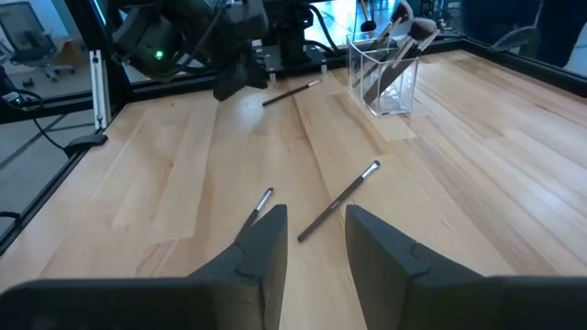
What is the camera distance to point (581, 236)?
0.772 ft

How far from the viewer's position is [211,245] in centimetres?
27.3

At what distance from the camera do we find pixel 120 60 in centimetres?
36.6

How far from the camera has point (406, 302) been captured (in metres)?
0.06

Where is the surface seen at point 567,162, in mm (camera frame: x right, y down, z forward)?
(287, -5, 306)

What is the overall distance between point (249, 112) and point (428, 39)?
0.925 ft

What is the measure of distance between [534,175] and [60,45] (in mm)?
4808

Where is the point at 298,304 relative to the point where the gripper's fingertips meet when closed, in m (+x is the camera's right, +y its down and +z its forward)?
(-0.005, 0.082, 0.108)

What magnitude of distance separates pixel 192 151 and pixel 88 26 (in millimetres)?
331

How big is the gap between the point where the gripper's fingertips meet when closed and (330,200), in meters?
0.20

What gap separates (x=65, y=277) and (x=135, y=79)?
1.586 feet

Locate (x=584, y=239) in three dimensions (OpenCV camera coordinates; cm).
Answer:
(23.1, 5.7, 23.3)

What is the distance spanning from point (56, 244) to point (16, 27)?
14.475ft

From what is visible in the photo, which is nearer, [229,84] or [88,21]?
[229,84]

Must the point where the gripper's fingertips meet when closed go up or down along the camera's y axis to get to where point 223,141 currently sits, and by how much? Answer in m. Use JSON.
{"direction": "up", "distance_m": 0.055}

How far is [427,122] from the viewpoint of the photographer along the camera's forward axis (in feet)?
1.33

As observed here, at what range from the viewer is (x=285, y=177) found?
0.34 metres

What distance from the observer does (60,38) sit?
11.987 feet

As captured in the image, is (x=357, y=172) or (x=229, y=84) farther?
(x=229, y=84)

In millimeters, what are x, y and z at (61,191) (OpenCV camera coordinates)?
(-289, 30, 374)

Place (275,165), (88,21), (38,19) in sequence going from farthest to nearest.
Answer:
(38,19) → (88,21) → (275,165)

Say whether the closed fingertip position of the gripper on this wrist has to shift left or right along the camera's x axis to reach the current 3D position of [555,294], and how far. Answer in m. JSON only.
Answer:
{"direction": "right", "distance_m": 0.021}

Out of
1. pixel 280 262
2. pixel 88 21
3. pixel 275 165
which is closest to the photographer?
pixel 280 262

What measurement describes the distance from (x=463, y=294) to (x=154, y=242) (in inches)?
11.37

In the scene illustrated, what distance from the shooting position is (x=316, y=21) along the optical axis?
2.140ft

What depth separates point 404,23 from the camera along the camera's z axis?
44.5cm

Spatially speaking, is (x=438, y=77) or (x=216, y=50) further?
(x=438, y=77)
